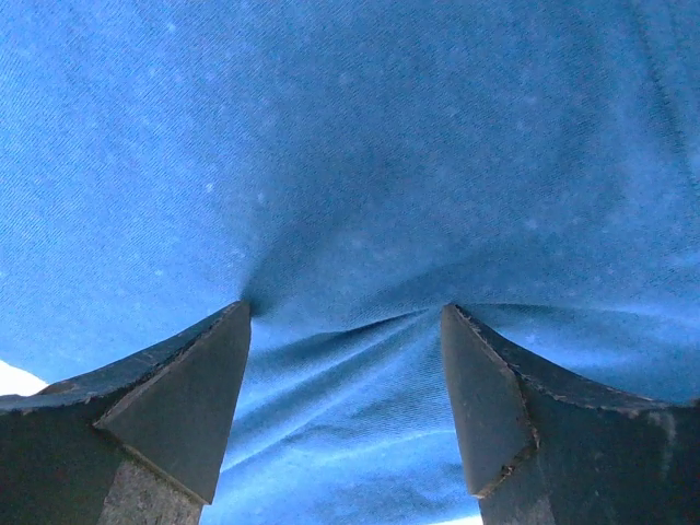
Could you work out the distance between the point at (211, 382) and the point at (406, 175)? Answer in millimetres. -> Estimated: 77 millimetres.
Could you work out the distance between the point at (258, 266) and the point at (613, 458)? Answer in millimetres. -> Estimated: 114 millimetres.
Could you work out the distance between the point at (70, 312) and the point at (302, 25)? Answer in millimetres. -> Estimated: 135 millimetres.
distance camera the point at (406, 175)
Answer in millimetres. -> Maybe 124 millimetres.
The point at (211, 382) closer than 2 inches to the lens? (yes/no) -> no
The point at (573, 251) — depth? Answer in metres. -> Its depth is about 0.133 metres.
